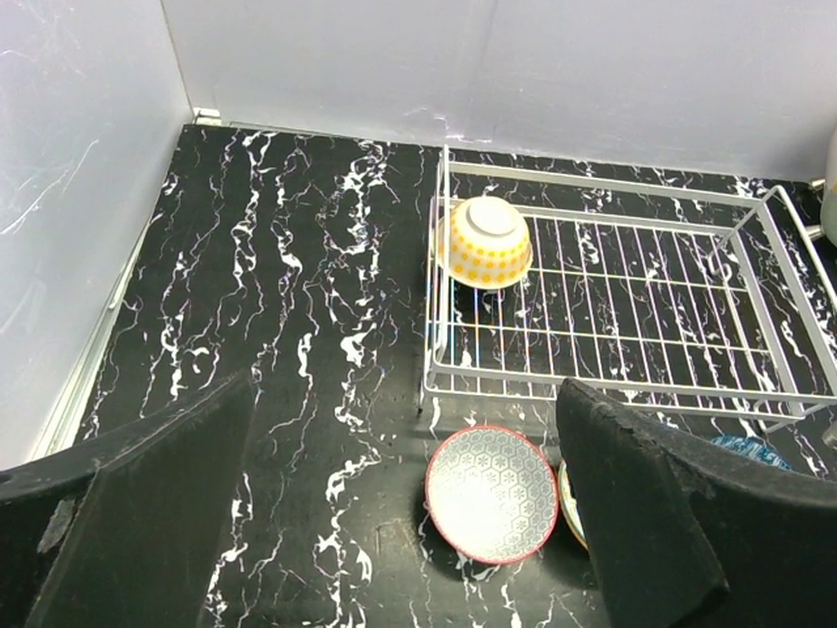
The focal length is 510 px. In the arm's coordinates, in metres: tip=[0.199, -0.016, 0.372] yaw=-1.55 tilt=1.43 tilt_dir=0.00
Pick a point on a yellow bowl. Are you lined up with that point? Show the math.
Yellow bowl: pixel (489, 232)
Where the gripper would land if lowered straight down: (353, 552)
Offset right in the picture: about 0.120 m
Offset up in the picture: about 0.303 m
Picture right, in the arm's axes = (cos(yaw), sin(yaw)) = (cos(-1.55), sin(-1.55)) = (0.021, -1.000)
Picture up, in the arm's axes = (-sin(yaw), cos(yaw)) = (1.000, 0.021)
Move = offset right * picture right + offset up * picture up = 0.120 * (0.021, -1.000) + 0.303 * (1.000, 0.021) = (0.306, -0.114) m
Target = tip + move = (0.199, -0.016) + (0.306, -0.114) = (0.505, -0.130) m
Length of the move = sqrt(0.306^2 + (-0.114)^2) = 0.327 m
Lined up (within 0.02 m)? 0.327 >= 0.02, so no
